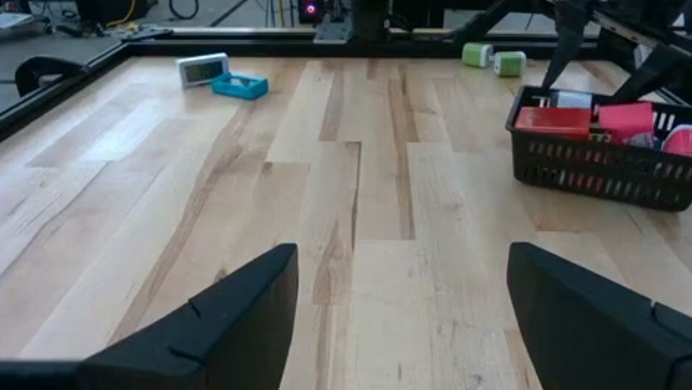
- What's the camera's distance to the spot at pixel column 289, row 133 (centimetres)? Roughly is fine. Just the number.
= 47
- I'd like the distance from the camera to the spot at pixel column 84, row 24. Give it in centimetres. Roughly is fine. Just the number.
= 335
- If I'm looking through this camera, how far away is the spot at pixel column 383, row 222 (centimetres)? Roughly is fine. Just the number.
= 34
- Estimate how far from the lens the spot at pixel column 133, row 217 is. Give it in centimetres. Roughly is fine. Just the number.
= 35
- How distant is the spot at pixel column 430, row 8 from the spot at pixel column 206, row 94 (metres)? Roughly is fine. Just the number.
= 0.57
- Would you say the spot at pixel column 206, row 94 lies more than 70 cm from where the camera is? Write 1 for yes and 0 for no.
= 0
